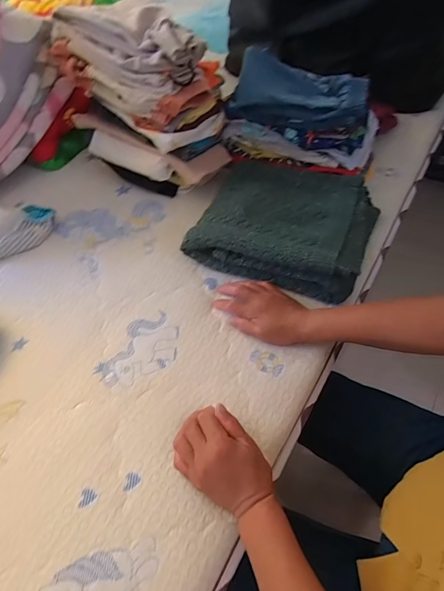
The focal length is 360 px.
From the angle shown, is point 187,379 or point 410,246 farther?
point 410,246

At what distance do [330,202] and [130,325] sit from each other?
0.415 m

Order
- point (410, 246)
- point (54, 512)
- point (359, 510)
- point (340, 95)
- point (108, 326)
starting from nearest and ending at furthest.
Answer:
point (54, 512)
point (108, 326)
point (340, 95)
point (359, 510)
point (410, 246)

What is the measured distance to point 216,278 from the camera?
0.629m

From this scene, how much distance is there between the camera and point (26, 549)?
0.402m

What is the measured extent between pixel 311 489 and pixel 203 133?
84.3cm

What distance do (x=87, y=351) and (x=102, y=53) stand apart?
0.519 metres

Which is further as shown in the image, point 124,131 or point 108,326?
point 124,131

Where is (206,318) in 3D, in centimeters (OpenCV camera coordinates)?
(-2.4, 3.7, 57.7)

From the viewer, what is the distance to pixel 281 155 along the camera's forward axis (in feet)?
2.407

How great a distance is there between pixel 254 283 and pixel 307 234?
12.5 cm

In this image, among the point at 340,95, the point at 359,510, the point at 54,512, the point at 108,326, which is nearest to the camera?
the point at 54,512

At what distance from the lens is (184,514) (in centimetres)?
41.5

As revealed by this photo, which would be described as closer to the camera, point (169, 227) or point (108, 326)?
point (108, 326)

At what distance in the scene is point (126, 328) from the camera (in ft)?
1.874

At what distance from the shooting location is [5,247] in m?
0.670

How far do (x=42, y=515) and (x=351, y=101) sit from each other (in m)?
0.799

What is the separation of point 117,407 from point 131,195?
1.553 feet

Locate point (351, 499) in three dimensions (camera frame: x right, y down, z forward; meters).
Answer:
(0.306, 0.484, 0.848)

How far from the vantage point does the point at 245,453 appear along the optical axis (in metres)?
0.409

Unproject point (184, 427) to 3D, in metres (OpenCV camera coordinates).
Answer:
(-0.045, 0.161, 0.434)

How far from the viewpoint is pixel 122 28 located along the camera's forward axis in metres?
0.600

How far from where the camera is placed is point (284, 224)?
2.053ft
